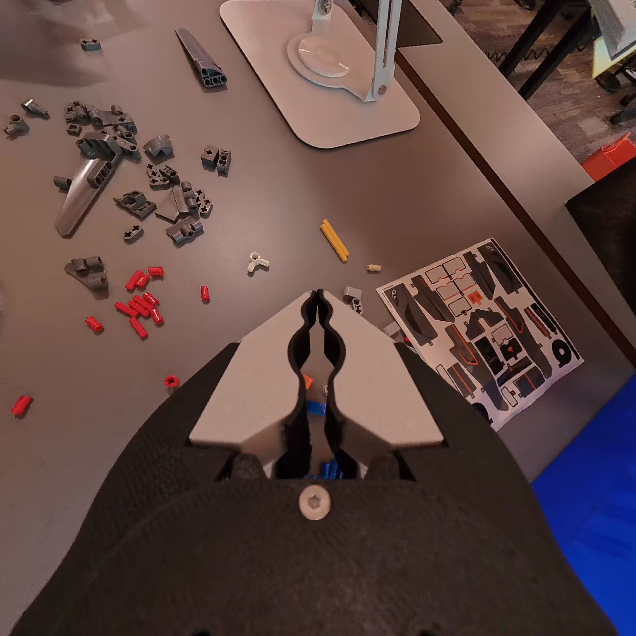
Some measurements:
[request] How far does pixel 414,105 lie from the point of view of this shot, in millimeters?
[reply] 331 millimeters
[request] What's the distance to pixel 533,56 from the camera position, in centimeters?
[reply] 213.3 centimeters
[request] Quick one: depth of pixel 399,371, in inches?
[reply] 3.3 inches
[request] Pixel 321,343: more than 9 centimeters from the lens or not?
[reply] yes
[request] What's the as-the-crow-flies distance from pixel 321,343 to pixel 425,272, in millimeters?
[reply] 126 millimeters
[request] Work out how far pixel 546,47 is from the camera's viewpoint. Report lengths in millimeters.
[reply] 2285 millimeters
